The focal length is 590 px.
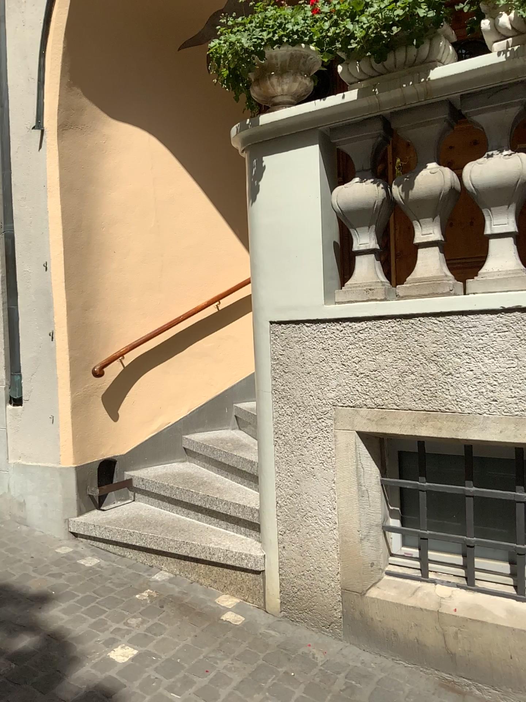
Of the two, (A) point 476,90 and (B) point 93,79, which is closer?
(A) point 476,90

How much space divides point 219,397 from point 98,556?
1351 mm

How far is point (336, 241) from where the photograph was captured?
2588mm

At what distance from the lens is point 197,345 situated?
410 cm

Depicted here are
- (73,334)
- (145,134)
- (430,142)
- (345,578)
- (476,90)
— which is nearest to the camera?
(476,90)

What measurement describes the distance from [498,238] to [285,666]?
6.24 feet

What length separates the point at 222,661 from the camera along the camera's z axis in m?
2.37

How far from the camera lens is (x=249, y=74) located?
9.05 ft

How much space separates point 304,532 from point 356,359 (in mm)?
831

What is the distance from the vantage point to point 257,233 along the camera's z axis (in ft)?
9.02

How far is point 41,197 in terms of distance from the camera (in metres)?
3.51

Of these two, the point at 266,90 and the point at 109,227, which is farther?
the point at 109,227

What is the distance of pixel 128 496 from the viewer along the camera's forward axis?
378 centimetres

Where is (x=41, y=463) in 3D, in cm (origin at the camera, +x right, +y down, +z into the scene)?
(-137, 70, 359)

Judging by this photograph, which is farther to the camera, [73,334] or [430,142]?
[73,334]

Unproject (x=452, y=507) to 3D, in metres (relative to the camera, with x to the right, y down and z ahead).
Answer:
(0.82, 0.69, 2.54)

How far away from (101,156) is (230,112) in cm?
106

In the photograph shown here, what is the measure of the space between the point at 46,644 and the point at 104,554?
2.81 ft

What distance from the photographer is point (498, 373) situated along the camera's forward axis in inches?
86.8

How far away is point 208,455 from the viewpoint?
138 inches

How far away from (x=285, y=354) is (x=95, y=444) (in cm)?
162

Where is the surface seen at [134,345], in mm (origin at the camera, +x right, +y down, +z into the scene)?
(-858, -23, 3865)

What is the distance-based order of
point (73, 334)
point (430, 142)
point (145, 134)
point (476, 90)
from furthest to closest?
point (145, 134)
point (73, 334)
point (430, 142)
point (476, 90)
